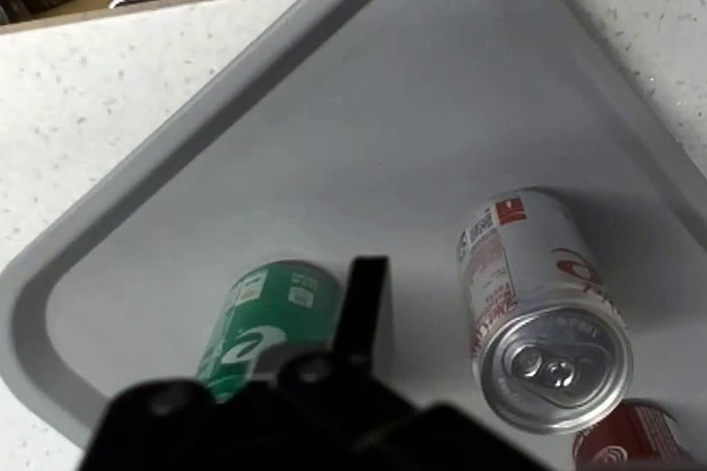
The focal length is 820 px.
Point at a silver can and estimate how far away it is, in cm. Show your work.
Pixel: (548, 329)
Opposite edges: (470, 347), (601, 281)
Span in pixels = sqrt((601 - 470)**2 + (347 - 281)**2) = 147 px
Physical span ~ 5.2 cm
Depth = focal length * physical span / span in pixels = 820 * 5.2 / 147 = 29.0 cm
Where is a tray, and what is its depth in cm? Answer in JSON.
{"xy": [428, 95], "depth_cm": 35.5}
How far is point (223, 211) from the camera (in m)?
0.369
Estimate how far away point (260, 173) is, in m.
0.363
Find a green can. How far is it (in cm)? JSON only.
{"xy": [282, 301], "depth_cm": 34.3}
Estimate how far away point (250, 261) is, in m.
0.379
